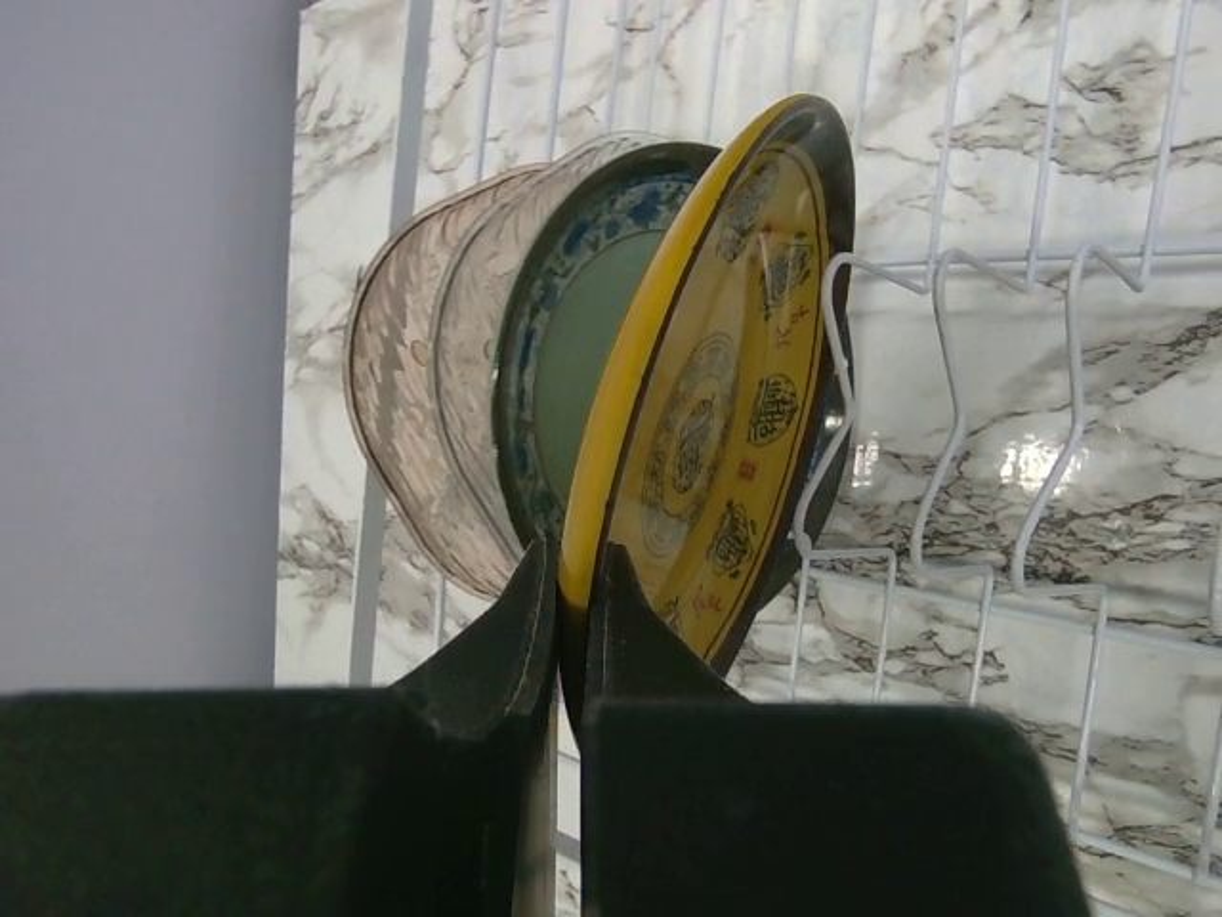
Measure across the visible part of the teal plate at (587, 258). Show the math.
Physical span ≈ 10.3 cm
Edges: (502, 493), (643, 148)
Span in pixels = sqrt((643 - 502)^2 + (493 - 148)^2) = 373 px
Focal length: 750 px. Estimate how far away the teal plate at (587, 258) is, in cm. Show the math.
Depth = focal length * physical span / span in pixels = 750 * 10.3 / 373 = 20.7 cm
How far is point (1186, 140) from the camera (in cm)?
22.5
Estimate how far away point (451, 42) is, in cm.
40.6
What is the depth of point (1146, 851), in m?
0.228
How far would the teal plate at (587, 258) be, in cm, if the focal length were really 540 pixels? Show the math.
Depth = focal length * physical span / span in pixels = 540 * 10.3 / 373 = 14.9 cm
